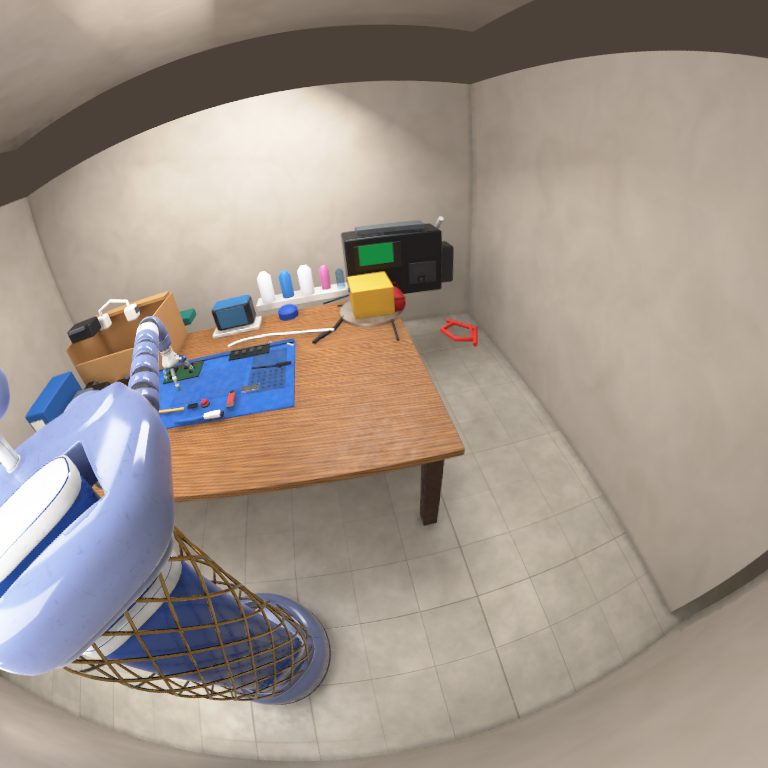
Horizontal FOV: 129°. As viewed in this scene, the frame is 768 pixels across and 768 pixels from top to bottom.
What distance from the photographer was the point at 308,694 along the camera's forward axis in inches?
41.21

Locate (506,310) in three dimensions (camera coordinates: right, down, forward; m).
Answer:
(1.047, -0.628, 2.734)

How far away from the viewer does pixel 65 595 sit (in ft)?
0.76

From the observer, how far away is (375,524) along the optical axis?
5.960ft

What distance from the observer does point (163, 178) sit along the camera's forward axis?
2.12 m

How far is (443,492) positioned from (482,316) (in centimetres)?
195.9

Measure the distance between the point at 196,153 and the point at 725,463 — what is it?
3930 millimetres

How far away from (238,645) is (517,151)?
3007mm

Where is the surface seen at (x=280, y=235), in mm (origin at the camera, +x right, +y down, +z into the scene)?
(-918, -1317, 2727)

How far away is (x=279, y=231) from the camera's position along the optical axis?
8.866ft

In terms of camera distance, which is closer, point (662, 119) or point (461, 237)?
point (662, 119)

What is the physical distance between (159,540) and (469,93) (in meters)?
3.47

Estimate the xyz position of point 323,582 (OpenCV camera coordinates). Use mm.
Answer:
(-316, 1038, 1553)

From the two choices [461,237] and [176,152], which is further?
[461,237]

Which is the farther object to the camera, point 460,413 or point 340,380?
point 460,413

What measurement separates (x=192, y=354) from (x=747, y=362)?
2931 millimetres

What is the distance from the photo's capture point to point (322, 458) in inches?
51.61

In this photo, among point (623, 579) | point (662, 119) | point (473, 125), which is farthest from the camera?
point (473, 125)

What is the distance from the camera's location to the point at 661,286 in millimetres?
1135

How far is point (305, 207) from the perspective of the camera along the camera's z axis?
2.62 metres

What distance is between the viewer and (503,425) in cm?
232.4

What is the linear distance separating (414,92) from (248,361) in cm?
255.6

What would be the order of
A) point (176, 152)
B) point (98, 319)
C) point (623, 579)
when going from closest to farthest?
1. point (623, 579)
2. point (98, 319)
3. point (176, 152)
